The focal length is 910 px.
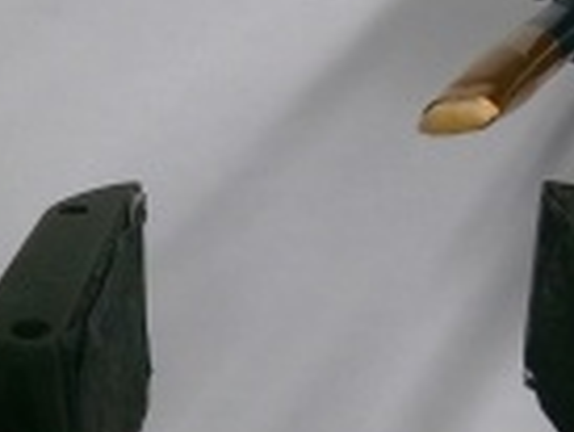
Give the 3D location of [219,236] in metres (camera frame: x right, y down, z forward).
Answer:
(-0.014, 0.005, 0.194)

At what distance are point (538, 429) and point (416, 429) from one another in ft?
0.10

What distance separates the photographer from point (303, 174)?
205mm

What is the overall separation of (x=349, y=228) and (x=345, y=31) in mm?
50

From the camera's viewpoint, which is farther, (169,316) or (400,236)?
(400,236)

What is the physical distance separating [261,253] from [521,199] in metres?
0.07

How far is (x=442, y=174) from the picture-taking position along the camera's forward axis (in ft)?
0.71

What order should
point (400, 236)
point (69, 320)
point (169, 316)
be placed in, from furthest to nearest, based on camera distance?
point (400, 236) > point (169, 316) > point (69, 320)

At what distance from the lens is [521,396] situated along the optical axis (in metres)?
0.20

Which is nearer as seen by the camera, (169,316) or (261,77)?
(169,316)

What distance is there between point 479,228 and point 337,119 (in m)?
0.04

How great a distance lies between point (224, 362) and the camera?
18.5 centimetres

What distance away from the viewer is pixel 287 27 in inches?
8.54

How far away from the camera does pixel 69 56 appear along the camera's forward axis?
19.8 centimetres

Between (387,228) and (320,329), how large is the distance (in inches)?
1.16

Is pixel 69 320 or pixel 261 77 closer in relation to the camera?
pixel 69 320

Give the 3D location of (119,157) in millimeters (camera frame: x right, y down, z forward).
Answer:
(-35, -12, 194)

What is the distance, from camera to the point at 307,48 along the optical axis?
21.7 centimetres

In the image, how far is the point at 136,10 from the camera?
0.678ft

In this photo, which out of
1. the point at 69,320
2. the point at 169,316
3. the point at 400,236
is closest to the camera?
the point at 69,320

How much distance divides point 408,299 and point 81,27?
0.307 feet

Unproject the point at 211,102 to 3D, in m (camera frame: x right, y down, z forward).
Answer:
(-0.017, -0.025, 0.204)

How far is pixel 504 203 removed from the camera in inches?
8.57
